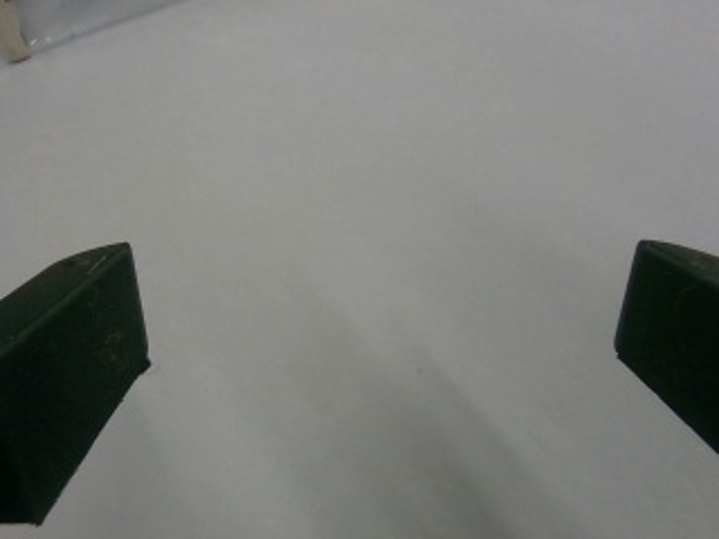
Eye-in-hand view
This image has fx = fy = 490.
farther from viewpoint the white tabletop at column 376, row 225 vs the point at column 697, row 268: the white tabletop at column 376, row 225
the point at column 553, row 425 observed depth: 14.0 cm
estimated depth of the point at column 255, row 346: 15.4 cm
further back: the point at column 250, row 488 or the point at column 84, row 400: the point at column 250, row 488
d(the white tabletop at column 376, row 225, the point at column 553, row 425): 8.9 cm
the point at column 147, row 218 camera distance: 18.7 cm
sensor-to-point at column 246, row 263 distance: 17.4 cm
